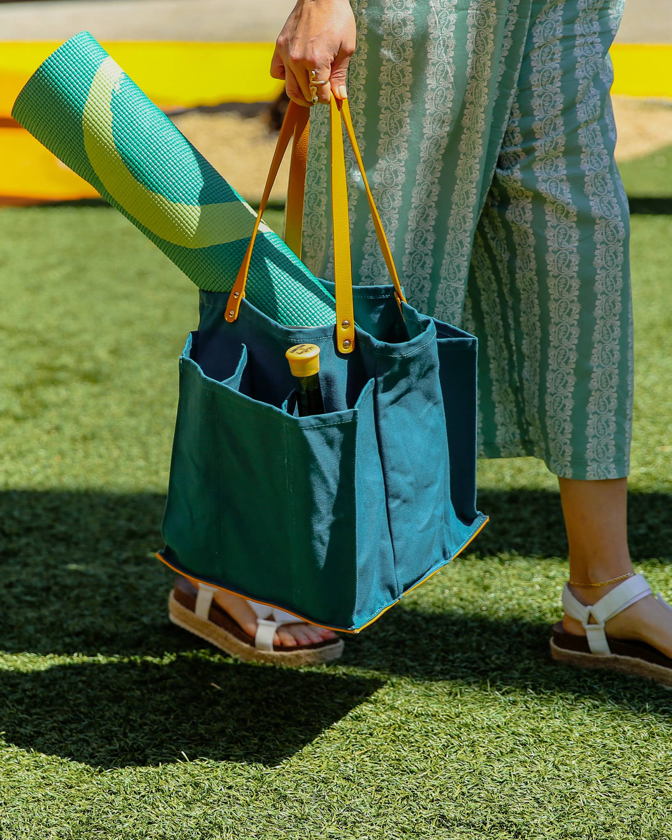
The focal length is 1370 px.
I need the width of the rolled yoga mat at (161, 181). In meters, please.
0.11
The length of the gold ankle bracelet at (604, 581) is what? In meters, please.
0.08
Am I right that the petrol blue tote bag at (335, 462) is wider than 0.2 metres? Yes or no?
yes
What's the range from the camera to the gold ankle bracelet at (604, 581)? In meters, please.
1.69
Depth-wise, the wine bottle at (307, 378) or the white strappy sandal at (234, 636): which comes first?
wine bottle
